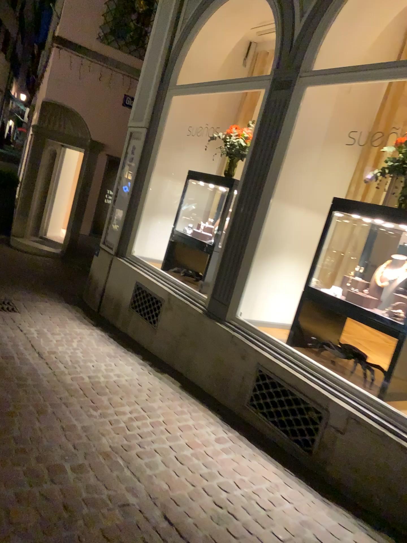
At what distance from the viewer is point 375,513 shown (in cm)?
240

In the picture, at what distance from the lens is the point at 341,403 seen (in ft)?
8.83

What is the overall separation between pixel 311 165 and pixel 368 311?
137 centimetres

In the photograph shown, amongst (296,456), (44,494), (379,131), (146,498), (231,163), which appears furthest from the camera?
(231,163)

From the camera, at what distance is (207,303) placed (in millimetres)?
4047

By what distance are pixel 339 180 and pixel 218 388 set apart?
2069 mm

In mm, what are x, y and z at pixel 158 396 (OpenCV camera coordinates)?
(-336, 1003, 3447)

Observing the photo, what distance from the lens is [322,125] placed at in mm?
3750

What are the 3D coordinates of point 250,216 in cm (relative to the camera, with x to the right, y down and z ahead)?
(39, -41, 374)

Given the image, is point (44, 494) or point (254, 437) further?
point (254, 437)

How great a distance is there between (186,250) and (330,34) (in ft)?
7.74

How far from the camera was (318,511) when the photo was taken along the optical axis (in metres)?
2.35

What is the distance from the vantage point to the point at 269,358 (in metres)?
3.23

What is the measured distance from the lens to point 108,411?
3012 millimetres

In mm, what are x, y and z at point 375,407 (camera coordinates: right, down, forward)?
(1007, 827, 2631)

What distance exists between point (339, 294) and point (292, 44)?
81.1 inches

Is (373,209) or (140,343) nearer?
(373,209)

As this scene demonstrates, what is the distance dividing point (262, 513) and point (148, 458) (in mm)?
693

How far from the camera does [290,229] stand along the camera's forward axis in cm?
385

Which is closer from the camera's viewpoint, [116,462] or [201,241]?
[116,462]

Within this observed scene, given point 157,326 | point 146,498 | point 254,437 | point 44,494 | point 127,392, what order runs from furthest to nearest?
point 157,326 → point 127,392 → point 254,437 → point 146,498 → point 44,494

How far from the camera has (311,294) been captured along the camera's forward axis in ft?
11.3

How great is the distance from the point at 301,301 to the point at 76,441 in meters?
1.90
